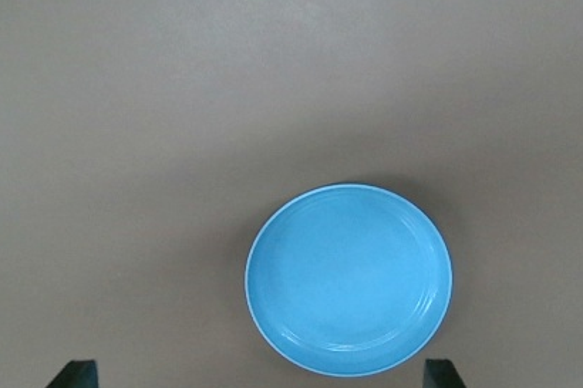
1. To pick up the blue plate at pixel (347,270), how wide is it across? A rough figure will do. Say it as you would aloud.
twenty centimetres
